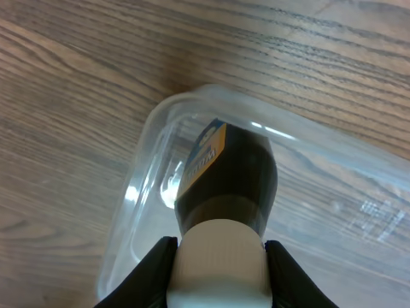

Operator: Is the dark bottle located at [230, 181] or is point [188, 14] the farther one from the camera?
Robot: point [188, 14]
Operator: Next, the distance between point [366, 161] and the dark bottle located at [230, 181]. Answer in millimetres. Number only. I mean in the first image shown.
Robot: 163
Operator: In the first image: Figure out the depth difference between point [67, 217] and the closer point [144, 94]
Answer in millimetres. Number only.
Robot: 47
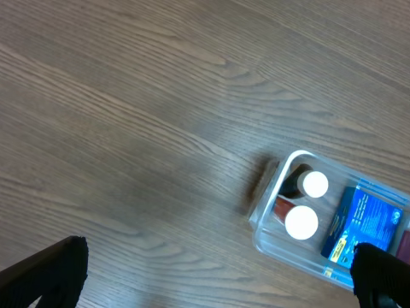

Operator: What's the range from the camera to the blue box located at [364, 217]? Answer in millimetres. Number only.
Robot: 385
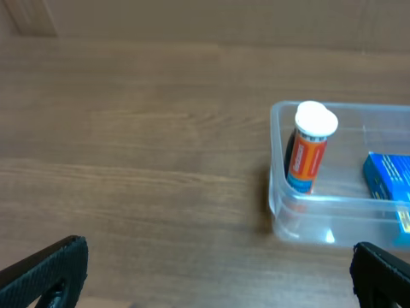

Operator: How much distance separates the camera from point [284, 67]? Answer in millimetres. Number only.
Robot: 546
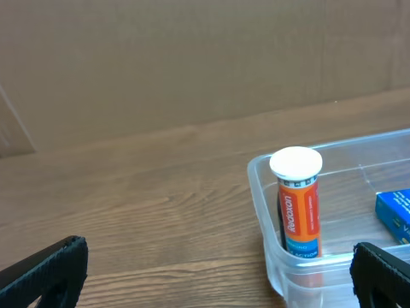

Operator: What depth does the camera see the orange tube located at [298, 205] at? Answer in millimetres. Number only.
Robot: 183
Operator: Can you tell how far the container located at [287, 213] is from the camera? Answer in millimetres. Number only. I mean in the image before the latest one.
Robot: 246
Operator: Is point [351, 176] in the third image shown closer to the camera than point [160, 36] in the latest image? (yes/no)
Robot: yes
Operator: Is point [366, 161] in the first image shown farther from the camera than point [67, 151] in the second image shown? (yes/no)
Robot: no
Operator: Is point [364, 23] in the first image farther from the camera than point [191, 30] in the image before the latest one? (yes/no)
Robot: no
